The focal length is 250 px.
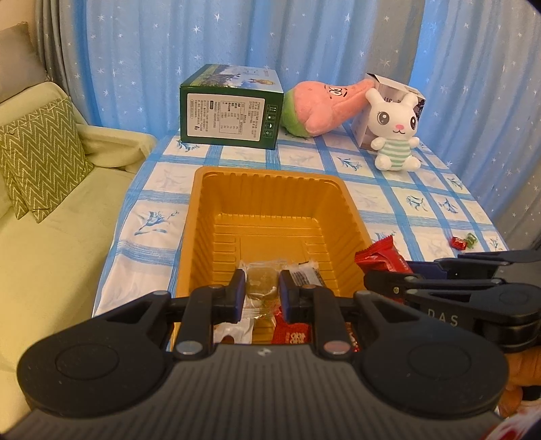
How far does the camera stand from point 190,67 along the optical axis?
0.77 meters

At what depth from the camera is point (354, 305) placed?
9.0 centimetres

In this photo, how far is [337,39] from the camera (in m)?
0.64

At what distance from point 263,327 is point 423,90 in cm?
87.0

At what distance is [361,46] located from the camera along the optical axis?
0.59m

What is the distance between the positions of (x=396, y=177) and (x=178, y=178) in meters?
0.46

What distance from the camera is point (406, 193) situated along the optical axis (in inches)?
18.85

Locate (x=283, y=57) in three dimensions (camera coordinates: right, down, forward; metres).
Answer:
(0.062, -0.504, 0.697)

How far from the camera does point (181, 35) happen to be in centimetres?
68.9

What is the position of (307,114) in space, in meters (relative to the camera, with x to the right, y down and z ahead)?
(0.096, -0.220, 0.521)

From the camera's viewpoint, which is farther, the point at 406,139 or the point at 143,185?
the point at 406,139

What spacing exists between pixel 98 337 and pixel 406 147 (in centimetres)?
59.8

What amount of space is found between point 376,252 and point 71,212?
98.0cm

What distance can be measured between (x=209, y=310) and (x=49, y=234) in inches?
36.99

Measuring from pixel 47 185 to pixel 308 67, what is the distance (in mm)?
1036

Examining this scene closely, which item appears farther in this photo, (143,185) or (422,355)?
(143,185)

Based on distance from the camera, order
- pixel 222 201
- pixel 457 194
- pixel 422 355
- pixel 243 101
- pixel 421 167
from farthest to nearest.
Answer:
pixel 421 167 > pixel 457 194 > pixel 243 101 > pixel 222 201 > pixel 422 355

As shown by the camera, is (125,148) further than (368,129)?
Yes

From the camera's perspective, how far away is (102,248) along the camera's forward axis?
67.5cm

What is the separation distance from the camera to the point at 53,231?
0.67 metres

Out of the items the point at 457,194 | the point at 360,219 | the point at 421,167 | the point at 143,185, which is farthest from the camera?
the point at 421,167

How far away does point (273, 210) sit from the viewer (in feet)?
1.23

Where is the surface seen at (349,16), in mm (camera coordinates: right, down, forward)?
(269, -619, 574)
